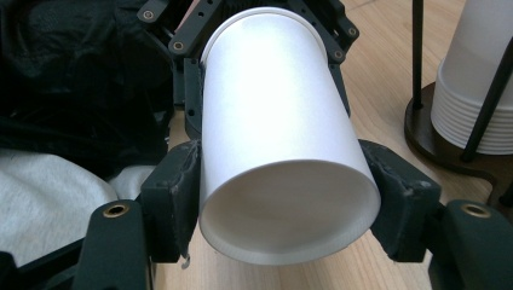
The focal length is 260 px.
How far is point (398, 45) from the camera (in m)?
0.318
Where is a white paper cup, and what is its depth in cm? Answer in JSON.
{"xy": [289, 201], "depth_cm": 7.8}
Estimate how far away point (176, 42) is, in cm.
13.3
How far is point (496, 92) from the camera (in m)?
0.145
